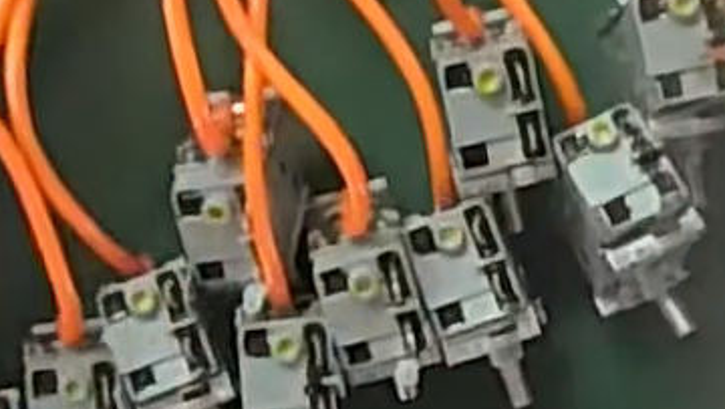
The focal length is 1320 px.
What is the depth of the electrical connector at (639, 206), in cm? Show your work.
Edges: (597, 114), (682, 337)
Actual size ≈ 5.9 cm
Size in pixels = √((682 - 597)² + (337 - 114)²) = 239 px
Distance = focal length · actual size / size in pixels = 1320 · 5.9 / 239 = 32.6 cm
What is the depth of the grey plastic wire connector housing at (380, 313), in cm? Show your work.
Edges: (351, 240), (402, 401)
Actual size ≈ 4.2 cm
Size in pixels = √((402 - 351)² + (401 - 240)²) = 169 px
Distance = focal length · actual size / size in pixels = 1320 · 4.2 / 169 = 32.8 cm
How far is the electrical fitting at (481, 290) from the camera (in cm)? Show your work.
Edges: (449, 207), (520, 408)
Actual size ≈ 5.4 cm
Size in pixels = √((520 - 449)² + (408 - 207)²) = 213 px
Distance = focal length · actual size / size in pixels = 1320 · 5.4 / 213 = 33.5 cm
